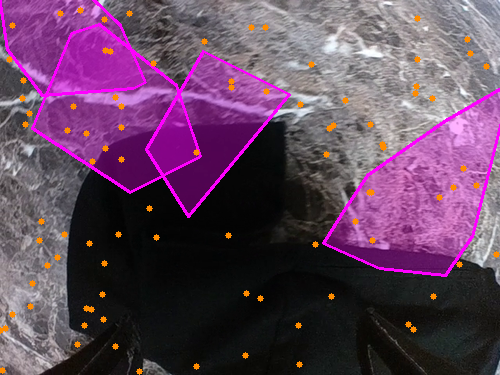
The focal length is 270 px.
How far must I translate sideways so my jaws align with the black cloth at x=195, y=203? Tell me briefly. Something like 1.0 in left.
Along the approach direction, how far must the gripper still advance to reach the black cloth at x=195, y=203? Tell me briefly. 2.1 in ahead.
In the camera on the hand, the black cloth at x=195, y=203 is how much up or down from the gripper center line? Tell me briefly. Just 1.1 in up.
